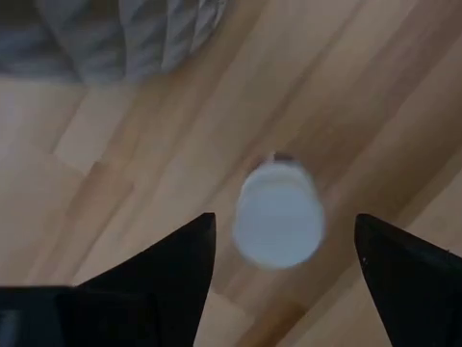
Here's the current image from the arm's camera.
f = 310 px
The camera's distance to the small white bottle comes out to 11.4 centimeters.
